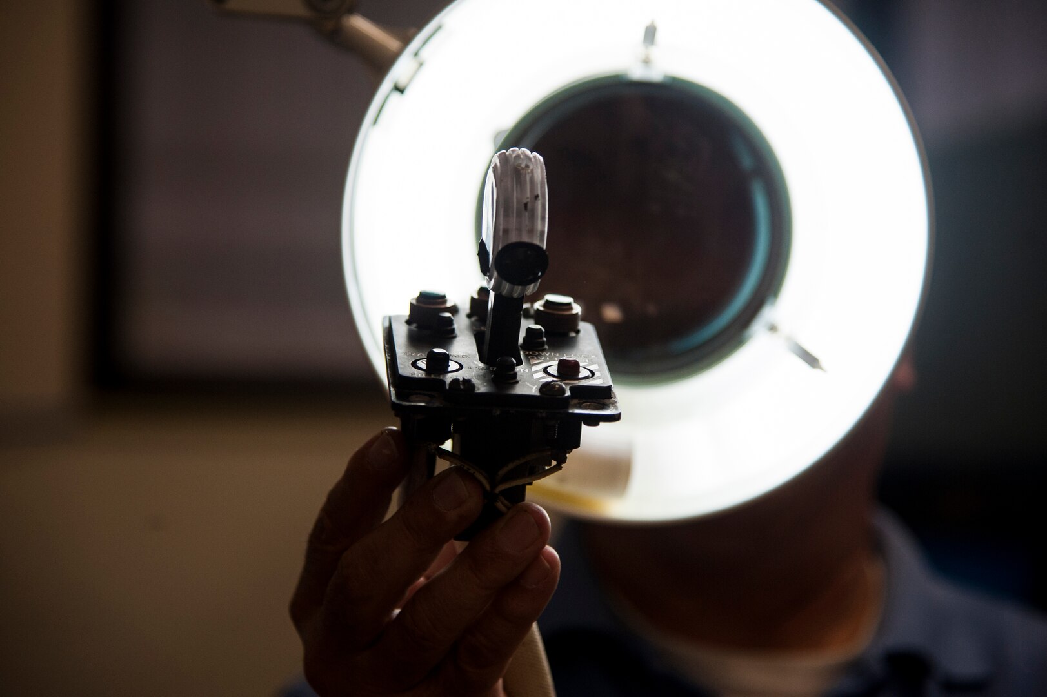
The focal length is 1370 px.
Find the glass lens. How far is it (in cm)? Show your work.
Location: (658, 219)
Edge pixels: (606, 80), (713, 359)
Span in pixels = √((713 − 606)² + (359 − 80)²) = 299 px
Physical span ≈ 12.2 cm
Depth = focal length × physical span / span in pixels = 1370 × 12.2 / 299 = 55.9 cm
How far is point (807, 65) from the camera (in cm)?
52.5
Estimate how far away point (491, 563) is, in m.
0.478
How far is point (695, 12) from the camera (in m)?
0.510
